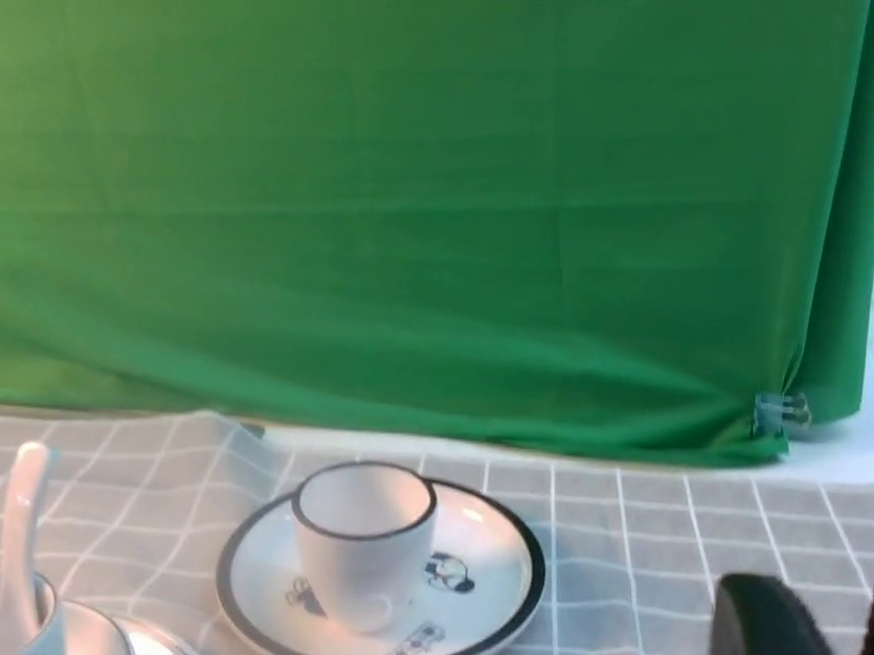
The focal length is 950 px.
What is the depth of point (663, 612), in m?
0.552
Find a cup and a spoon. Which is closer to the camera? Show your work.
Cup: pixel (362, 505), depth ≈ 51.9 cm
Spoon: pixel (14, 629), depth ≈ 41.5 cm
Comparison: 41.5 < 51.9
Closer: spoon
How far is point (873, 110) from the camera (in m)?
0.579
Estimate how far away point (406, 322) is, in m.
0.696
